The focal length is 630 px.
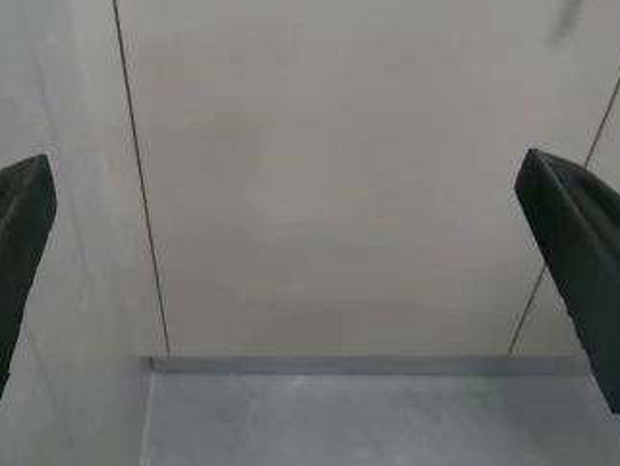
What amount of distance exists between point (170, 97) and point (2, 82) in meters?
0.18

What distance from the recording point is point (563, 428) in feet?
2.66

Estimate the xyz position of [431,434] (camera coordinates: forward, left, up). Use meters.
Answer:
(0.798, -0.145, -0.244)

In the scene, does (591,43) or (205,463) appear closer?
(591,43)

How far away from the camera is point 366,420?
803mm

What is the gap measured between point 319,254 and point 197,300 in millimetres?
138

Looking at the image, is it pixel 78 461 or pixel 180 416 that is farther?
pixel 180 416

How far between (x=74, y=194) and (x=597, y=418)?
0.70 m

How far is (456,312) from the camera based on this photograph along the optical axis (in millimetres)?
702

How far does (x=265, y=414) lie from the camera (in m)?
0.79

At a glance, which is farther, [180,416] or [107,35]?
[180,416]

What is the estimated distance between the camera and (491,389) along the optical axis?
84.5cm

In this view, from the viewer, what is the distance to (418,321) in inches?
27.85

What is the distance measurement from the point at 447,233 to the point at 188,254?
0.25m

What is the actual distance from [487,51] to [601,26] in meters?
0.08

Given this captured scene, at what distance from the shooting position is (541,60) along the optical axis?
0.50 m

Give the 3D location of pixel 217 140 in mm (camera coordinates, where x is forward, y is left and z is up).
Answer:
(509, 77, 77)

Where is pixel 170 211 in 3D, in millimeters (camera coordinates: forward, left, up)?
(557, 127, 20)

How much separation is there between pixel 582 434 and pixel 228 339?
1.473ft

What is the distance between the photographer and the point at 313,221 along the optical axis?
585 millimetres

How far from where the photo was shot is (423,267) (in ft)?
2.12
